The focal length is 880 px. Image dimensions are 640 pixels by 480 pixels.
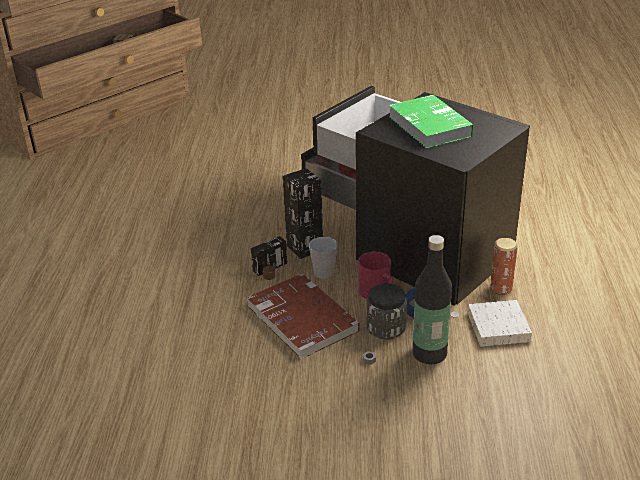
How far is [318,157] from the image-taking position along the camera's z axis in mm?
2239

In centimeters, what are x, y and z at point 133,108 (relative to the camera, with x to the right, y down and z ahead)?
(-60.9, -43.0, 286.8)

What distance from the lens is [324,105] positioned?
9.698 ft

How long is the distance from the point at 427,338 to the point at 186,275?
25.98 inches

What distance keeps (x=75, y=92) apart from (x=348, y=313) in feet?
4.059

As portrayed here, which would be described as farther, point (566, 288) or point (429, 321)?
point (566, 288)

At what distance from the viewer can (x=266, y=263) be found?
2.169 meters

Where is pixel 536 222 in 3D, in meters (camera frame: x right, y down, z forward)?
(0.576, -0.047, 2.338)

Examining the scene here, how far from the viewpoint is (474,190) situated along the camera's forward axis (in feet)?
6.277

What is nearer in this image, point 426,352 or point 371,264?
point 426,352

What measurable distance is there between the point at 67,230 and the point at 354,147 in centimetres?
83.9

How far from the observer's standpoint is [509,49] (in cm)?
330.8

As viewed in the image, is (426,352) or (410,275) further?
(410,275)

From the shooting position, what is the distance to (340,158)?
2125mm

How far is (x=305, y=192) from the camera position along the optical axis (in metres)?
2.130

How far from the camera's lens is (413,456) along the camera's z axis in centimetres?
168.4

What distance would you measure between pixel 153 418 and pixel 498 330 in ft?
2.514
